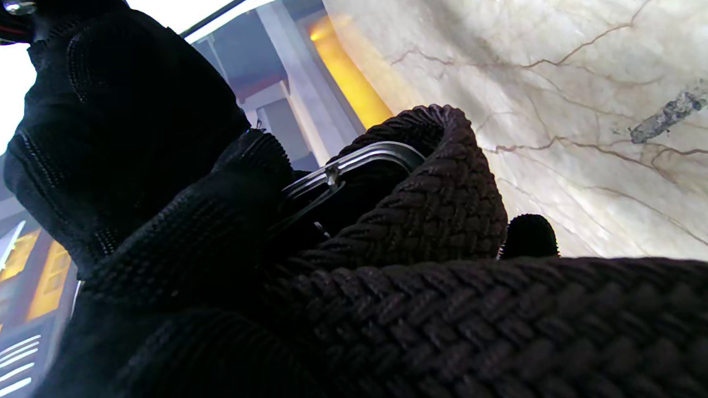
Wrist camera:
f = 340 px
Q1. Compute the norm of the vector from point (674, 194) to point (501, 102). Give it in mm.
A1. approx. 131 mm

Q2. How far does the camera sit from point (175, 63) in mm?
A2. approx. 160 mm

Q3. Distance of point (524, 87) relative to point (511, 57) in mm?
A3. approx. 21 mm

